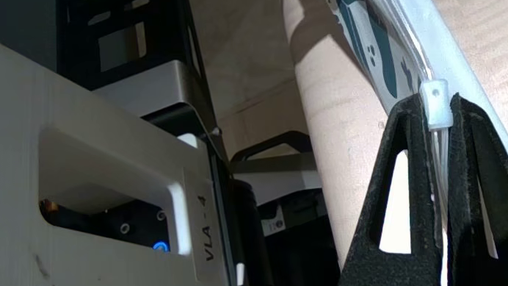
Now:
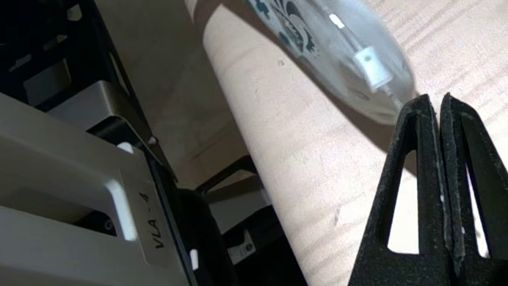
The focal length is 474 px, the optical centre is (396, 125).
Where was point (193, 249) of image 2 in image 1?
[240, 262]
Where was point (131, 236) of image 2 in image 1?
[185, 248]
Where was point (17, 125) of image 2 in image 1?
[96, 127]
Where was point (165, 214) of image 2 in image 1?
[218, 219]
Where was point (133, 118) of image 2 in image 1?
[201, 105]
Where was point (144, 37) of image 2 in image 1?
out of view
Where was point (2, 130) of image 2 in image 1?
[82, 135]
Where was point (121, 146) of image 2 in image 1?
[186, 139]
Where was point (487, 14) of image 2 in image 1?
out of view
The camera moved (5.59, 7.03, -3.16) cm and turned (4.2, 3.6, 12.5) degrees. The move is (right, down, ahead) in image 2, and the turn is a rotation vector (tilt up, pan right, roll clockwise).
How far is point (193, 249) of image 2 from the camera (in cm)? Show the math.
Match in image 1: (240, 262)
Lens distortion: small
Corrected for the turn = (240, 262) rotated by (-4.2, -3.6, -12.5) degrees = (241, 339)
Shift in y = 339 - 249 = 90 px
Pixels from centre = 339 - 125 = 214 px
Depth = (focal length * move down - pixels from centre * move ahead) / shift = (474 * 7.03 - 214 * (-3.16)) / 90 = (3332.22 - (-676.24)) / 90 = 4008.46 / 90 = 44.5 cm
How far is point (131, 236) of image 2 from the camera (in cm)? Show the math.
Match in image 1: (185, 248)
Lens distortion: small
Corrected for the turn = (185, 248) rotated by (-4.2, -3.6, -12.5) degrees = (180, 339)
Shift in y = 339 - 236 = 103 px
Pixels from centre = 339 - 125 = 214 px
Depth = (focal length * move down - pixels from centre * move ahead) / shift = (474 * 7.03 - 214 * (-3.16)) / 103 = (3332.22 - (-676.24)) / 103 = 4008.46 / 103 = 38.9 cm
